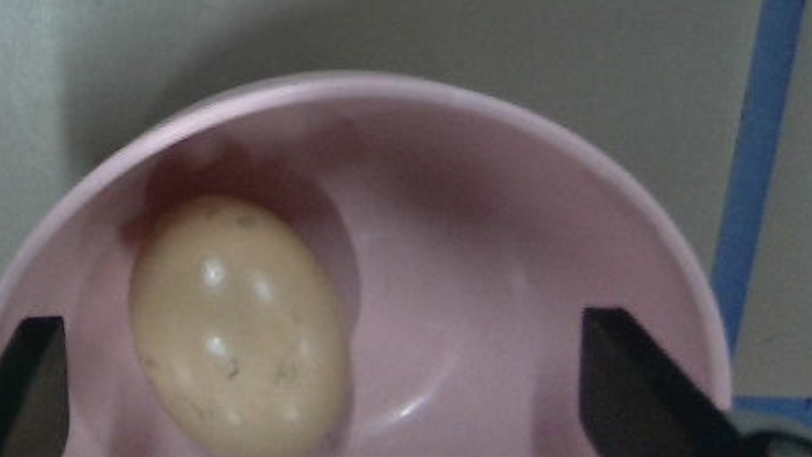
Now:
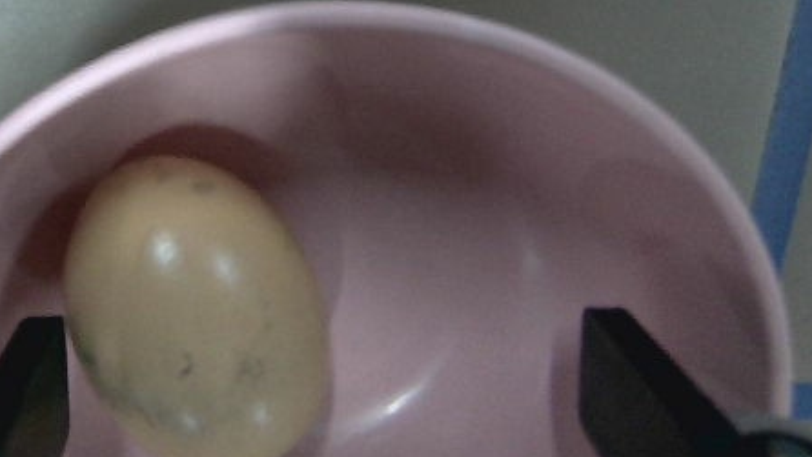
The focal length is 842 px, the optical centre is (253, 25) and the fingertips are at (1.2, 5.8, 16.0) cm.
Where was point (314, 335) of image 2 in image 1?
[338, 347]
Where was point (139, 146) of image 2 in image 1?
[194, 187]
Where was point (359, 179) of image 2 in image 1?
[376, 214]
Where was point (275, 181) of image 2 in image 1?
[305, 215]
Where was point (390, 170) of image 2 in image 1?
[403, 207]
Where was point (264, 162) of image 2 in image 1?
[296, 199]
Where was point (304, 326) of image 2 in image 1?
[330, 339]
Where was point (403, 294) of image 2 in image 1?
[414, 313]
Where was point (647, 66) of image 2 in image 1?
[620, 121]
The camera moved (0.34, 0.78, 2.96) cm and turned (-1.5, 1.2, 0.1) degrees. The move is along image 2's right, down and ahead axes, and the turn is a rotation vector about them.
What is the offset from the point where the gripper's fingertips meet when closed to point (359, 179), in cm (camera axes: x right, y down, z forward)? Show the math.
In image 1: (376, 214)
Lens distortion: small
Without the rotation = (376, 214) rotated by (1.5, -1.2, -0.1) degrees = (358, 190)
Shift in y = 190 - 179 = 11 px
Pixels from centre = 190 - 25 = 165 px
Depth = (focal length * move down - pixels from centre * move ahead) / shift = (842 * 0.78 - 165 * 2.96) / 11 = (656.76 - 488.4) / 11 = 168.36 / 11 = 15.3 cm
Right of the camera = (x - centre x) * depth / focal length = (359 - 253) * 15.3 / 842 = 1.9 cm
Down from the camera = (y - centre y) * depth / focal length = (179 - 25) * 15.3 / 842 = 2.8 cm
From the fingertips = (right, down, depth) - fingertips = (1.9, 2.8, 15.3) - (1.2, 5.8, 16.0) = (0.7, -3.0, -0.7) cm
Would closing now pinch that exact spot? no
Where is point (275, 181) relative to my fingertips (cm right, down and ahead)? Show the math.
In image 1: (305, 215)
Lens distortion: small
Without the rotation = (305, 215) rotated by (1.5, -1.2, -0.1) degrees = (287, 192)
Shift in x = 287 - 275 = 12 px
Pixels from centre = 287 - 253 = 34 px
Depth = (focal length * move right - pixels from centre * move ahead) / shift = (842 * 0.34 - 34 * 2.96) / 12 = (286.28 - 100.64) / 12 = 185.64 / 12 = 15.5 cm
Right of the camera = (x - centre x) * depth / focal length = (275 - 253) * 15.5 / 842 = 0.4 cm
Down from the camera = (y - centre y) * depth / focal length = (181 - 25) * 15.5 / 842 = 2.9 cm
From the fingertips = (right, down, depth) - fingertips = (0.4, 2.9, 15.5) - (1.2, 5.8, 16.0) = (-0.8, -2.9, -0.5) cm
Would closing now pinch that exact spot? no
